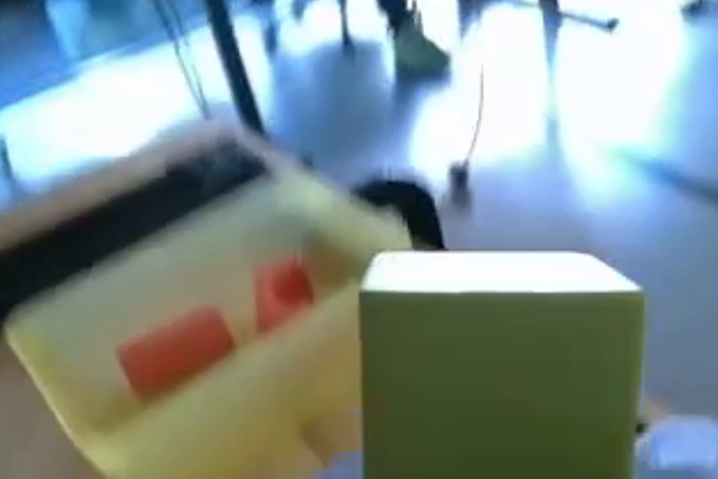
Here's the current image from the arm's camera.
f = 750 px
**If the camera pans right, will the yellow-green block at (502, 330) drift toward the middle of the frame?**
Yes

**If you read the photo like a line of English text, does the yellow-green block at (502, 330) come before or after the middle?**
After

